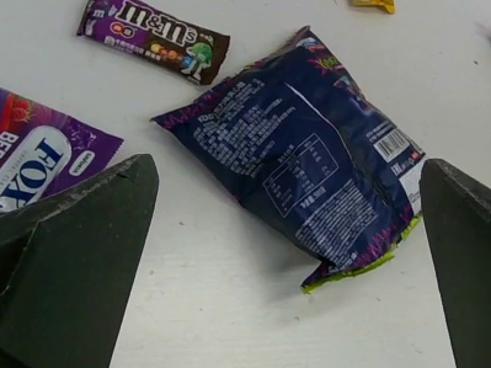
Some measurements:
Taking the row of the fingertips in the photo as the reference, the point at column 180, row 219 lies below it.
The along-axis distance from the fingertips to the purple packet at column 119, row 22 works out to 25 centimeters.
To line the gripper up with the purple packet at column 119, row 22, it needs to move 16 centimeters to the left.
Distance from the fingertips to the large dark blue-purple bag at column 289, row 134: 23 centimeters.
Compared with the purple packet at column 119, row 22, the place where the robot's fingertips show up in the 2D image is lower.
